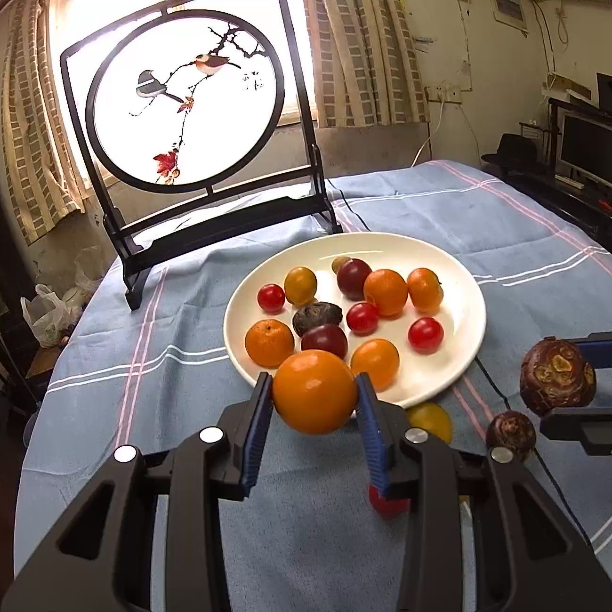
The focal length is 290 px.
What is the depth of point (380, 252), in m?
0.352
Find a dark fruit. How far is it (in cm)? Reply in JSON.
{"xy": [312, 315], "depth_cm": 26.6}
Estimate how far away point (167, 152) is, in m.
0.336
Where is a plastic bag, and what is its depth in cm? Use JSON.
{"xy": [87, 279], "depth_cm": 94.0}
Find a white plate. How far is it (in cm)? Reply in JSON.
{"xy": [422, 377], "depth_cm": 21.8}
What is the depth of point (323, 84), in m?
0.754
